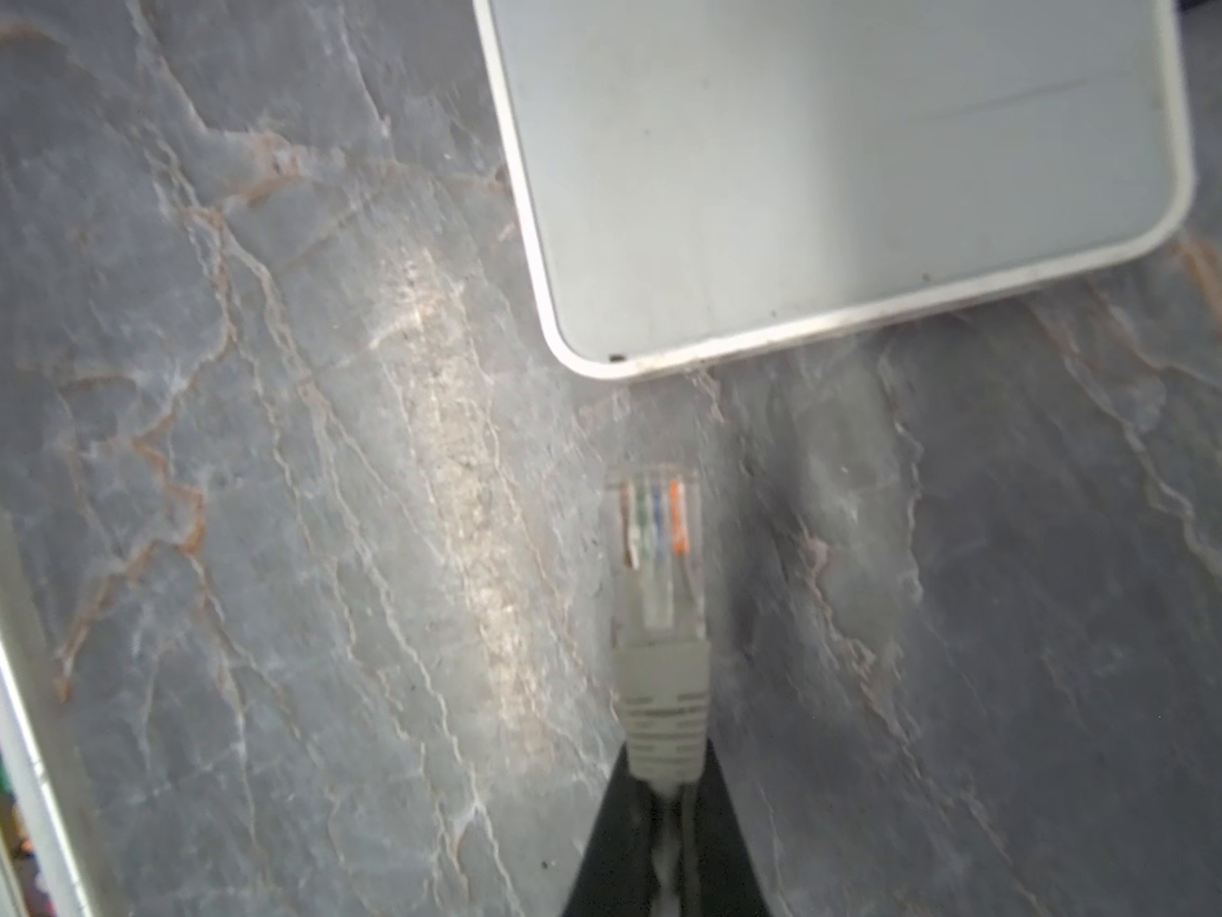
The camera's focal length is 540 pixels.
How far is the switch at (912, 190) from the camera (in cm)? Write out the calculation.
True size ≈ 10.6 cm
Opposite edges: (512, 190), (1194, 190)
Size in pixels = 1194 - 512 = 682 px
Distance from the camera = focal length · true size / size in pixels = 540 · 10.6 / 682 = 8.4 cm
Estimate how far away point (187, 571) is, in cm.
11.9
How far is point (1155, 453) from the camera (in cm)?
10.8
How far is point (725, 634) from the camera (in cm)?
11.5
